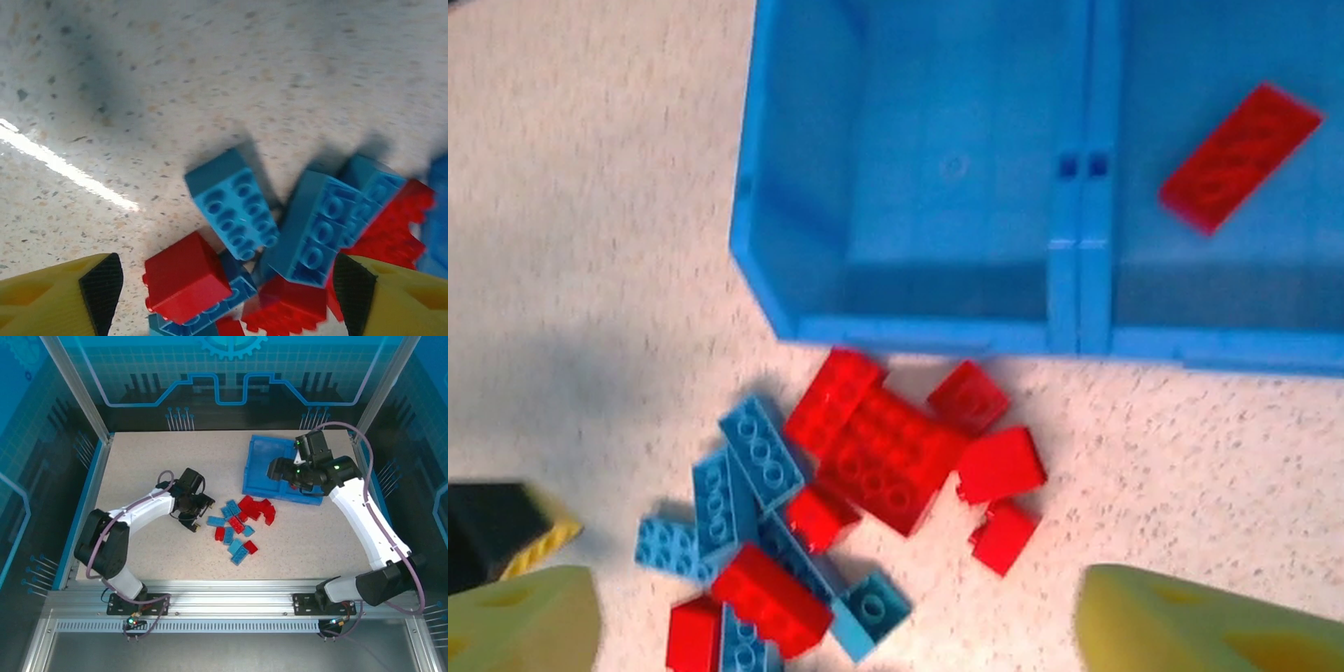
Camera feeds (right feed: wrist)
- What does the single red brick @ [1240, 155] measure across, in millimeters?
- Close to 32 millimetres.
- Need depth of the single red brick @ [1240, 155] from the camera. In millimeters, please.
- Looks like 292 millimetres.
